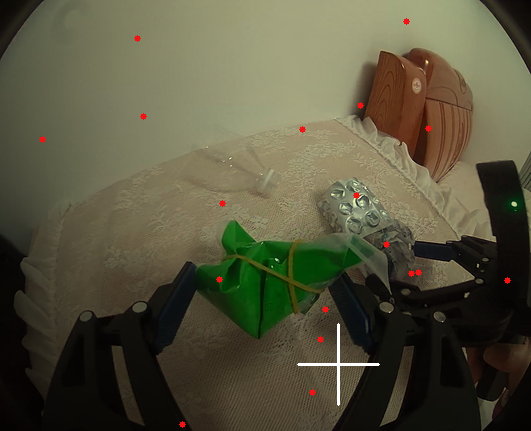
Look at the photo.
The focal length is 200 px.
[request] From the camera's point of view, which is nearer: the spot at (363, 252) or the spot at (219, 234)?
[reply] The spot at (363, 252)
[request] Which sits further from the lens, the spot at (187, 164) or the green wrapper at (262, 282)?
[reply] The spot at (187, 164)
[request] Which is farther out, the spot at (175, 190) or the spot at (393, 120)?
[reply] The spot at (393, 120)
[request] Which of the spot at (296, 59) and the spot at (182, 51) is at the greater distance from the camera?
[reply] The spot at (296, 59)
